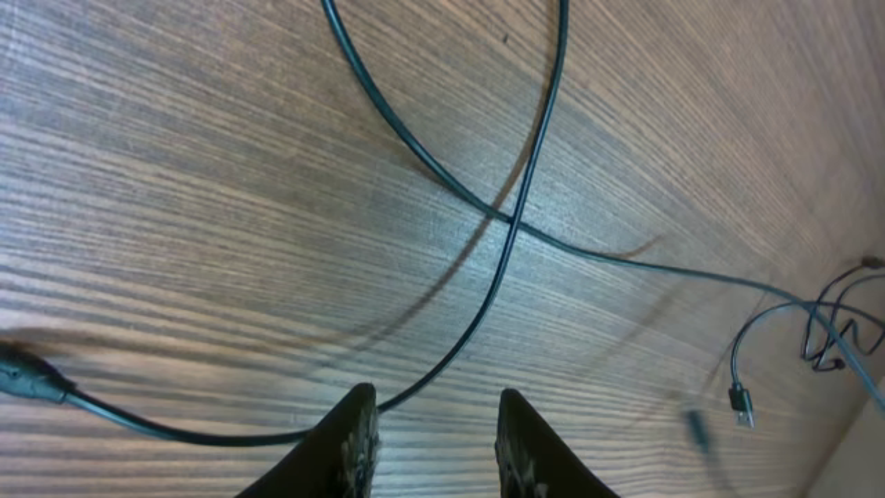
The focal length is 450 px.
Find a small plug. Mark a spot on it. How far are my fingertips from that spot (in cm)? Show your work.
Where the fingertips would meet: pixel (438, 409), depth ≈ 9.5 cm
Small plug: pixel (32, 379), depth ≈ 12.7 cm
Ahead = object depth − fingertip depth = 12.7 − 9.5 = 3.2 cm
Right of the fingertips ≈ -11.7 cm
Down from the fingertips ≈ 0.3 cm
Total distance = √(ahead² + right² + down²) = √(3.2² + (-11.7)² + 0.3²) = 12.1 cm
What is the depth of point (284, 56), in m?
0.132
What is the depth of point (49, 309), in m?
0.125
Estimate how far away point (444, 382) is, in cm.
21.3
